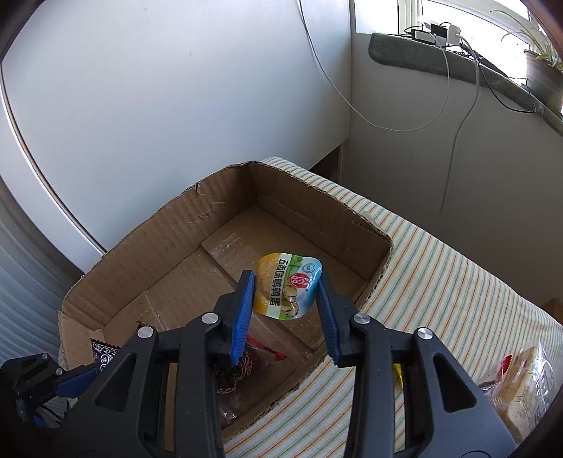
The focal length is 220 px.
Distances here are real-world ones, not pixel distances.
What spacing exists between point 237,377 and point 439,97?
56.1cm

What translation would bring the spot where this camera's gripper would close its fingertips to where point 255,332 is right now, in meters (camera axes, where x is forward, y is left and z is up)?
(0.027, 0.022, -0.051)

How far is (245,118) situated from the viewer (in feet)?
0.97

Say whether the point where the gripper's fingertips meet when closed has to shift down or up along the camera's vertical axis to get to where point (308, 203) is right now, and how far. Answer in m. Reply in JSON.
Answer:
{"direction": "up", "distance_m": 0.054}

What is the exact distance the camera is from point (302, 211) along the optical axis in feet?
0.65

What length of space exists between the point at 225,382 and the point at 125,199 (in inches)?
8.82

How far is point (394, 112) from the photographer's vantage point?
1.400 feet

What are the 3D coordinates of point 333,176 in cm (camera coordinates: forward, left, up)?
(70.4, -17.0, 15.6)

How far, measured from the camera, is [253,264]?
0.645 feet

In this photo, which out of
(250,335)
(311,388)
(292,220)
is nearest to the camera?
(311,388)

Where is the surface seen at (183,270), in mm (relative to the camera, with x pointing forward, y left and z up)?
(201, 101, -49)

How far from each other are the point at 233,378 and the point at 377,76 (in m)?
0.59

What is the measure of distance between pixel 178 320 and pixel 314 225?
0.501ft

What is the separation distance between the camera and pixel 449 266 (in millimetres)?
172

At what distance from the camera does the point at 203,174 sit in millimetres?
290

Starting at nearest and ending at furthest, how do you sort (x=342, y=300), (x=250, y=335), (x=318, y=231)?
(x=342, y=300) → (x=250, y=335) → (x=318, y=231)

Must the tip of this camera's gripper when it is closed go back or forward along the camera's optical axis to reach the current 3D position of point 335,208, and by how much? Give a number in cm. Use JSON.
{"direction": "forward", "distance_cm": 3.5}

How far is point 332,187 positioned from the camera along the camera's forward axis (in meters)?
0.26

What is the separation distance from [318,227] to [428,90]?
1.414 feet

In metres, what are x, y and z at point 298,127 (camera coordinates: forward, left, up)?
(0.397, -0.031, 0.188)

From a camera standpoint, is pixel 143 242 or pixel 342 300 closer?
pixel 342 300

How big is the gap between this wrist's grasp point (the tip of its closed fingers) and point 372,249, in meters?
0.07

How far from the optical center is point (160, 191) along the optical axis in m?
0.24

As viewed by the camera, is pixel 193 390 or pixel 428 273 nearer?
pixel 193 390

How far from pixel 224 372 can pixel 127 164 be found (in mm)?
227

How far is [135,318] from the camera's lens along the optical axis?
164mm

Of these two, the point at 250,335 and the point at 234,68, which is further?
the point at 234,68
